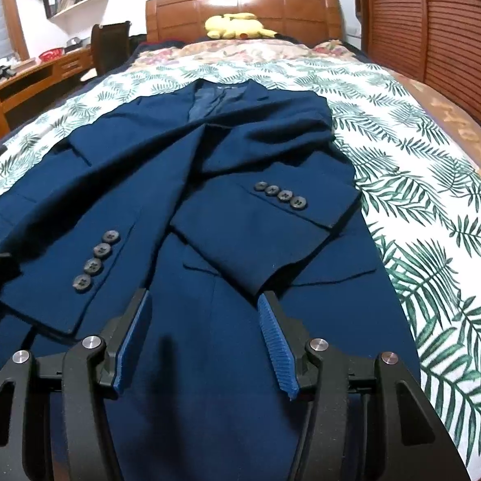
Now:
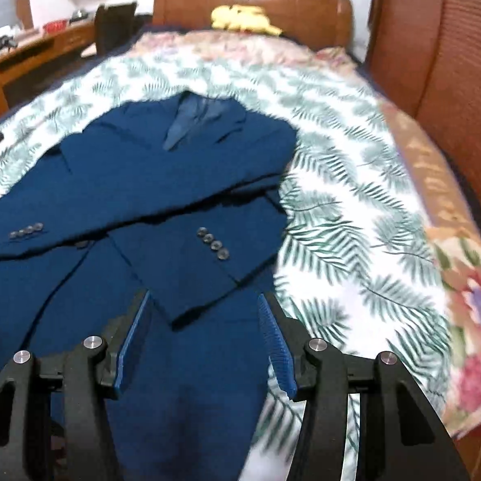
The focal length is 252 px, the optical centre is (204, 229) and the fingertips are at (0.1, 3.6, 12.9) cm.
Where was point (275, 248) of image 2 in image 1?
[356, 191]
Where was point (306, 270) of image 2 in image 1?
[393, 216]
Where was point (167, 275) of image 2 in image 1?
[233, 233]
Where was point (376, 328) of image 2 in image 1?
[480, 266]
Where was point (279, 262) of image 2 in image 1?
[361, 211]
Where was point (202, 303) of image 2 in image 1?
[293, 260]
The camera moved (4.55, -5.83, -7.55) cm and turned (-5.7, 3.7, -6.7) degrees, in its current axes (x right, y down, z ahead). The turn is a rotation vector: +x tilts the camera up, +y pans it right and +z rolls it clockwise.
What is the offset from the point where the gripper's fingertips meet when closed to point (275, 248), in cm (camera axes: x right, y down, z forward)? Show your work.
In image 1: (356, 191)
Lens distortion: too large to triangulate
Depth by eye ≈ 27.0 cm
Right of the camera ≈ 7.9 cm
Down from the camera ≈ 2.1 cm
Offset = (right, down, depth) − fingertips = (7.9, 2.1, 27.0) − (0.1, 3.6, 12.9) = (7.8, -1.5, 14.1) cm
Between the fingers? no
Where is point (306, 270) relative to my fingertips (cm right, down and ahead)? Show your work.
In image 1: (393, 216)
Lens distortion: too large to triangulate
Depth by eye ≈ 26.9 cm
Right of the camera ≈ 11.8 cm
Down from the camera ≈ 4.8 cm
Offset = (right, down, depth) − fingertips = (11.8, 4.8, 26.9) − (0.1, 3.6, 12.9) = (11.7, 1.2, 14.0) cm
Between the fingers? no
